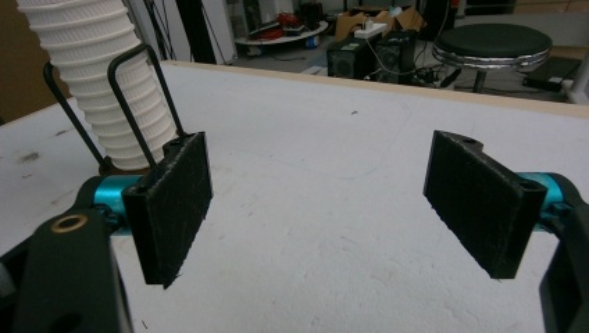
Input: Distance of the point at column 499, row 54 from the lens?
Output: 83.2 centimetres.
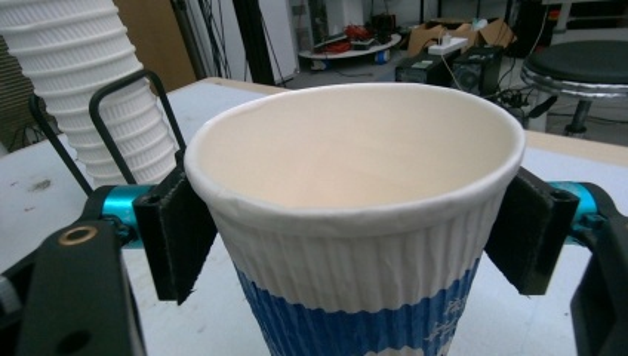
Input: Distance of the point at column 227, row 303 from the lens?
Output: 21.4 centimetres.
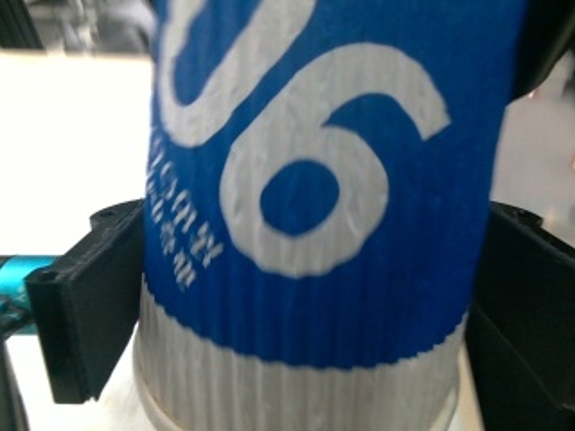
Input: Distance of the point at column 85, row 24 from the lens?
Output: 202.9 centimetres.
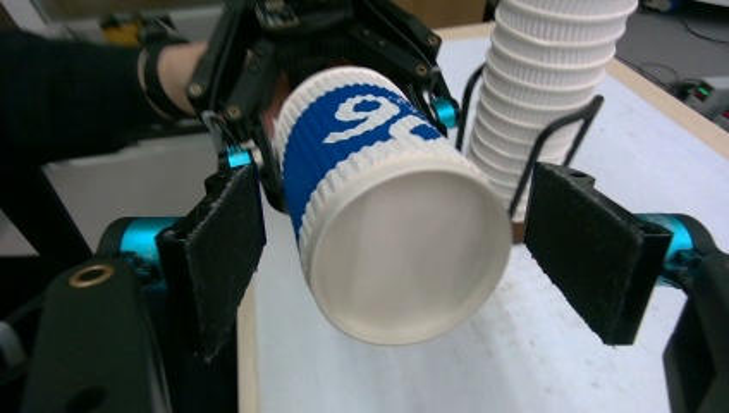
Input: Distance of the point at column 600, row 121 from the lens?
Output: 45.4 centimetres.
